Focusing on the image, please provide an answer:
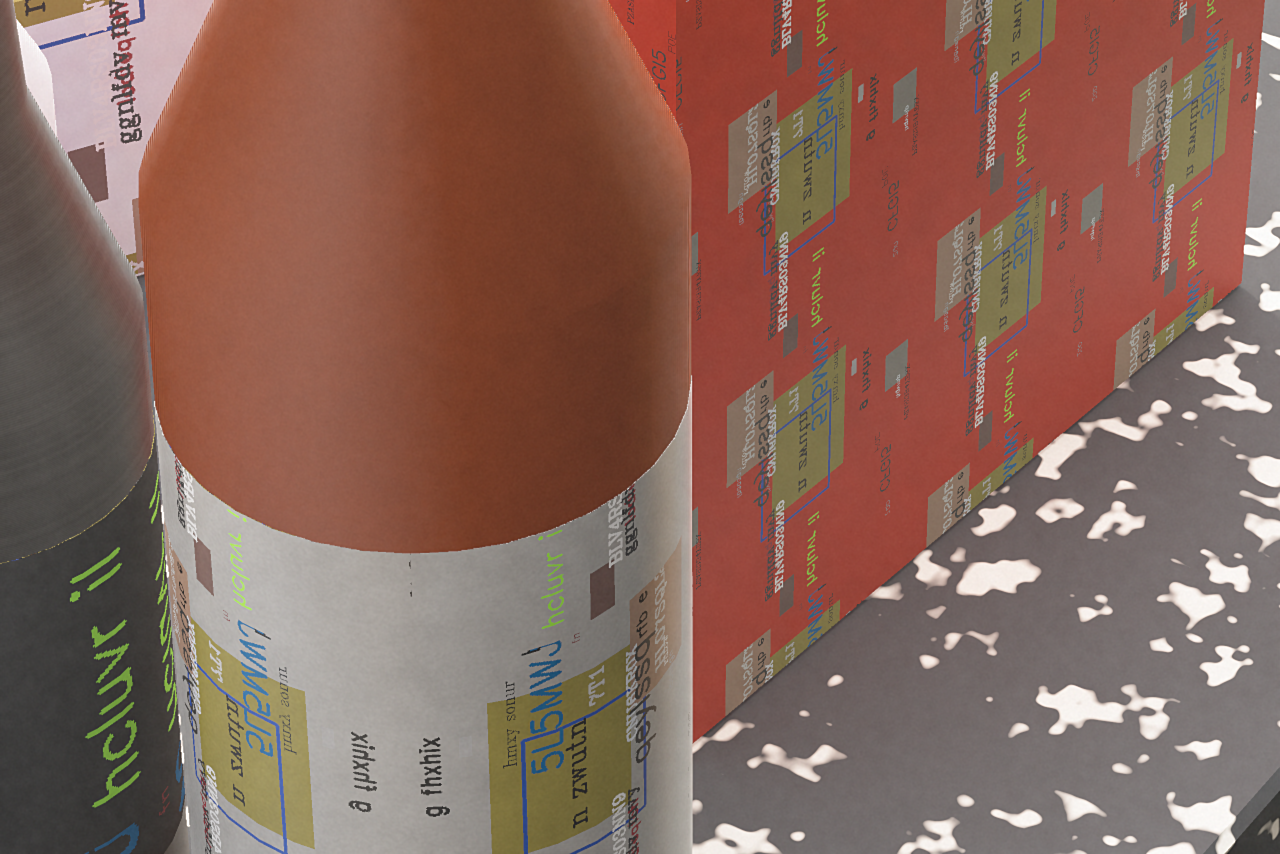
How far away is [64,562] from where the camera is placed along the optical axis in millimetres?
787

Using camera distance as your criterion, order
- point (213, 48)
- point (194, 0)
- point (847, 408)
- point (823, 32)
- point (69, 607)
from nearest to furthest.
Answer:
1. point (213, 48)
2. point (69, 607)
3. point (823, 32)
4. point (847, 408)
5. point (194, 0)

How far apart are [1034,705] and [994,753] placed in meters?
0.014

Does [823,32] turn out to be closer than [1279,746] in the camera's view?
Yes

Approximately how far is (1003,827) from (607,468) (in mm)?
192

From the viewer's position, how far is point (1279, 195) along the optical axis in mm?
1038

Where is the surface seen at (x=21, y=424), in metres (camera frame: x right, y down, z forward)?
(-0.089, 0.000, 0.768)

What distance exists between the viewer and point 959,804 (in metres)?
0.907

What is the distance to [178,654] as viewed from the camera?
778 millimetres

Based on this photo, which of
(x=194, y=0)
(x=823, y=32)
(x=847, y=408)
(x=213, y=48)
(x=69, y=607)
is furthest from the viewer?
(x=194, y=0)

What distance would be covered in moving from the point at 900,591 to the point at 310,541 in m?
0.237

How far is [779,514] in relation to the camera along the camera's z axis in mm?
909

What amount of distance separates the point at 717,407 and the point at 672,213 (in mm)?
154

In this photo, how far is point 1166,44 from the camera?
950 millimetres

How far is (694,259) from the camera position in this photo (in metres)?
0.851

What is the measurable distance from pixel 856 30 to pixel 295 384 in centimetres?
17.8

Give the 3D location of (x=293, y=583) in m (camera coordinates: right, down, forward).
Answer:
(-0.048, 0.022, 0.738)

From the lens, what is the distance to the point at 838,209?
2.892ft

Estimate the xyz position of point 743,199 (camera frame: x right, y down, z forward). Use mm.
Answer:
(17, -36, 856)

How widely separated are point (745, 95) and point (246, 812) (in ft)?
0.484

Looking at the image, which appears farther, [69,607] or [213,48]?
[69,607]

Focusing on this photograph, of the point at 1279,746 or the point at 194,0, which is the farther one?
the point at 194,0

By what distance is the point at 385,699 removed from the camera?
0.746 meters
